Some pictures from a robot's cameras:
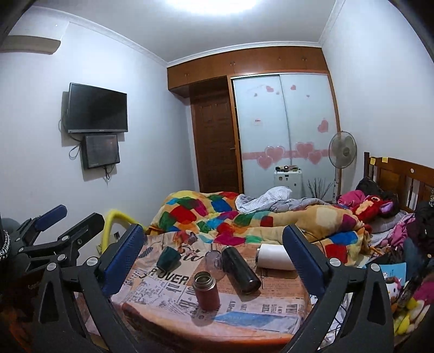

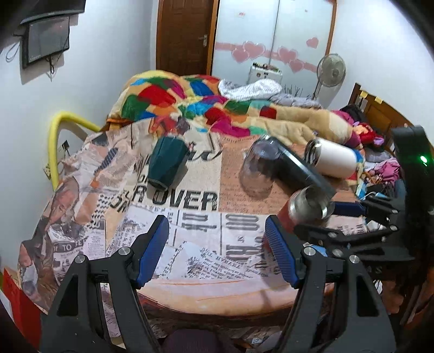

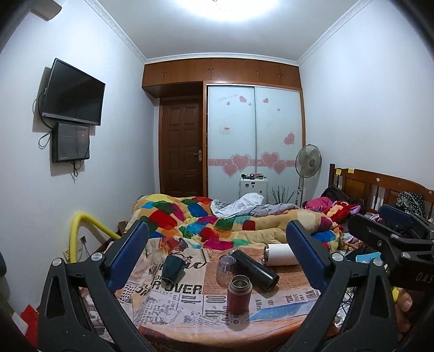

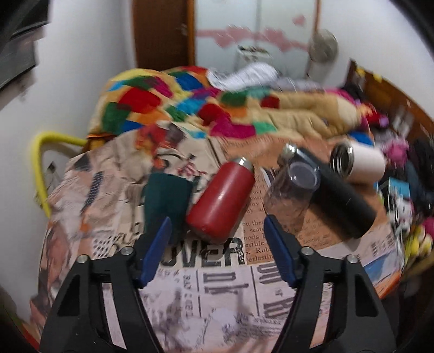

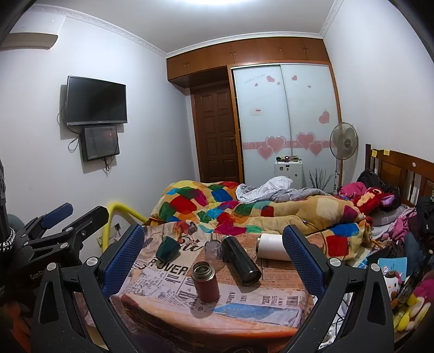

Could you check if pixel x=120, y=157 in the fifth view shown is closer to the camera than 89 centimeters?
No
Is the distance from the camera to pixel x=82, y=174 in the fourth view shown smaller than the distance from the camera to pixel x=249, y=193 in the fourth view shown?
No
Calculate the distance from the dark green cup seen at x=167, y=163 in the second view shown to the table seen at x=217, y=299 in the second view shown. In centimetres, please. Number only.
23.6
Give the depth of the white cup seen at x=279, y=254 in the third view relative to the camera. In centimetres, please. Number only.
49.9
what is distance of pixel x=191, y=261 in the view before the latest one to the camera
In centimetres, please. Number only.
20.7
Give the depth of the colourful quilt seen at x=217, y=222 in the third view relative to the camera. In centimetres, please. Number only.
107.5
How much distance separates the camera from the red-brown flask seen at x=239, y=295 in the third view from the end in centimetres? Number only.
30.9
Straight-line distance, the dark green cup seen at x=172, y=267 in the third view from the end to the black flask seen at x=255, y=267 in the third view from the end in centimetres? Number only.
26.7
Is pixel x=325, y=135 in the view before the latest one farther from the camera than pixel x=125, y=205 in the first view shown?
No
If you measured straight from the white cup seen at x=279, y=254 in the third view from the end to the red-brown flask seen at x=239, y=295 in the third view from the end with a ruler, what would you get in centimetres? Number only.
25.1
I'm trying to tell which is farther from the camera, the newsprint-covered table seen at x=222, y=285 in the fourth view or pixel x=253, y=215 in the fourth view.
pixel x=253, y=215 in the fourth view
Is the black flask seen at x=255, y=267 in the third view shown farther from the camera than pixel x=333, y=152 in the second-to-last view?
Yes
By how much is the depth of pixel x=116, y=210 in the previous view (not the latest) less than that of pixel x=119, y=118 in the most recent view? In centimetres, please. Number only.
105.8
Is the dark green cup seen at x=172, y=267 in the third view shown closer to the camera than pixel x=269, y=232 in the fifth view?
Yes
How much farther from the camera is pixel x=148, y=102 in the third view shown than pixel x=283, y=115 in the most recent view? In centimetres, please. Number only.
58.1
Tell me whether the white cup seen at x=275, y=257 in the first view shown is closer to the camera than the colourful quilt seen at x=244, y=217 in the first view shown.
Yes
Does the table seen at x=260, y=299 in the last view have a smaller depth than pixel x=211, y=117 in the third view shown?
Yes
